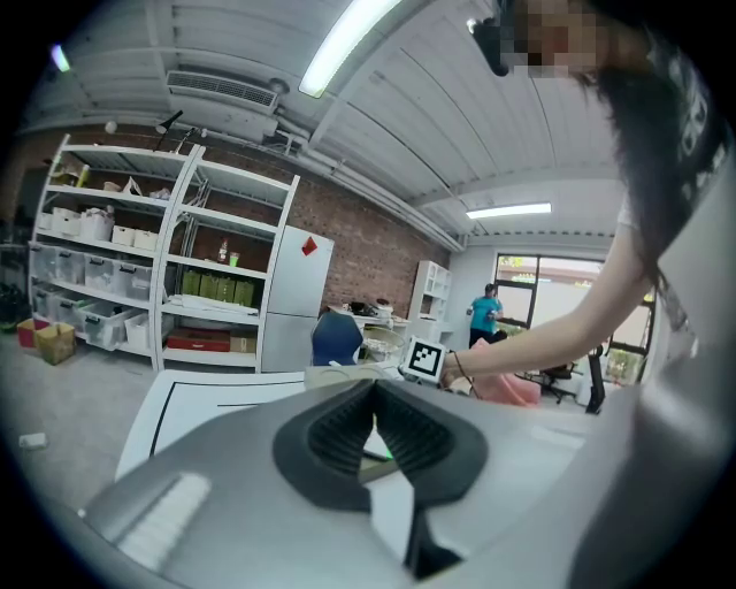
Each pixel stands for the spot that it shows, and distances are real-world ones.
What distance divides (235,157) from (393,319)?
10.436 ft

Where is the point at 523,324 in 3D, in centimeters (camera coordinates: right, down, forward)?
(327.0, 65.5, 302.6)

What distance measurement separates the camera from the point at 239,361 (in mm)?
1405

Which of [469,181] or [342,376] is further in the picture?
[469,181]

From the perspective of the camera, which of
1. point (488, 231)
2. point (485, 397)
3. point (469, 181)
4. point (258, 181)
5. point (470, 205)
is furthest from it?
point (488, 231)

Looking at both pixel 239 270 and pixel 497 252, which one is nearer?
pixel 239 270

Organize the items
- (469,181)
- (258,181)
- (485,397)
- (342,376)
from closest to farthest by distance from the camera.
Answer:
(342,376)
(485,397)
(258,181)
(469,181)

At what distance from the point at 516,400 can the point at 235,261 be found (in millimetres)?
2401

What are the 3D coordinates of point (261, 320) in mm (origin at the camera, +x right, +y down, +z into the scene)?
(-1039, 239, 1447)

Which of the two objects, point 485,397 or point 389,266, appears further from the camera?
point 389,266

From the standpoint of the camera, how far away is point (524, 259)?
3.113 metres

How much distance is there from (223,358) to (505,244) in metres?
5.126

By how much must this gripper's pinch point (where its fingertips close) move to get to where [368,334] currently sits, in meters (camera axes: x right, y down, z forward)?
(-0.075, 0.569, 2.573)

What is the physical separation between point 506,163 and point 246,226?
2983 millimetres

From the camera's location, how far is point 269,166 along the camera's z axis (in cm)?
176.8

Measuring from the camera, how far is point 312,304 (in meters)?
1.784

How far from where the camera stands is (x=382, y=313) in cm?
238.7

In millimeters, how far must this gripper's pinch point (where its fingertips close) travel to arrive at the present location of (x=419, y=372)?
205

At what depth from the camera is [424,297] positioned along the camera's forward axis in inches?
149.75

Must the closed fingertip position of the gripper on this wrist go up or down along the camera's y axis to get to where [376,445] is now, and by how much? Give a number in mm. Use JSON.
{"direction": "down", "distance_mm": 235}

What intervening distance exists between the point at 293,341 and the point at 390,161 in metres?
2.700

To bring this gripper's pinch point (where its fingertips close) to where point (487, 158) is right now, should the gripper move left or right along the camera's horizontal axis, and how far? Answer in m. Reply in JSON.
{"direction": "right", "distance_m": 1.398}

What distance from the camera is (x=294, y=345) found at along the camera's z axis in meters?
1.729

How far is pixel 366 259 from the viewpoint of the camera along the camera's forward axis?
9.351ft

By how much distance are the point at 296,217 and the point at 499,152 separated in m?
2.689

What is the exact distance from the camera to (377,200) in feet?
8.638

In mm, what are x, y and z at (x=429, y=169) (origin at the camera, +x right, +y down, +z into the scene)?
(787, -1744, 2038)
